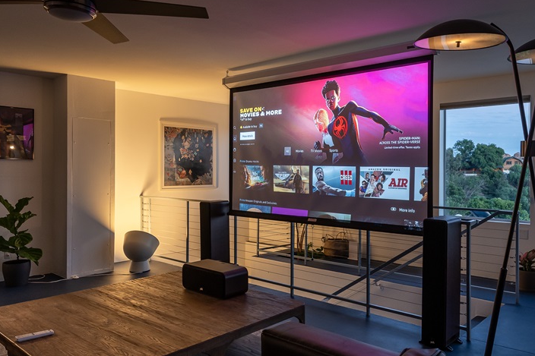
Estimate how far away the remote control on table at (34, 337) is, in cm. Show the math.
Endpoints: (14, 340), (54, 332)
True size ≈ 19.3 cm
Size in the image = sqrt((54 - 14)^2 + (340 - 332)^2) = 41 px
Focal length ≈ 440 px
Distance = focal length * true size / size in the image = 440 * 19.3 / 41 = 207.1 cm
